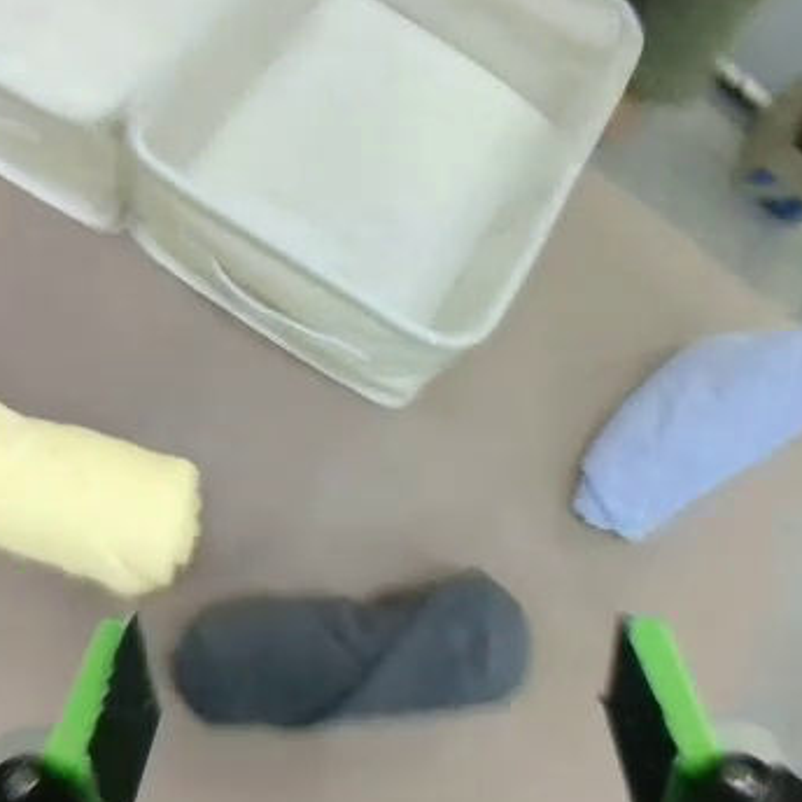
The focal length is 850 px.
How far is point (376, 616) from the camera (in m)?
0.472
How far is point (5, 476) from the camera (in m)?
0.428
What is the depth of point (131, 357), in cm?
52.5
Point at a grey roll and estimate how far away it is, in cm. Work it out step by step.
Location: (350, 649)
Opposite edges: (170, 673), (530, 633)
Size in the image = √((530 - 170)² + (673 - 633)²) = 362 px
Physical size ≈ 20.9 cm
Depth = focal length · physical size / size in the image = 850 · 20.9 / 362 = 49.1 cm
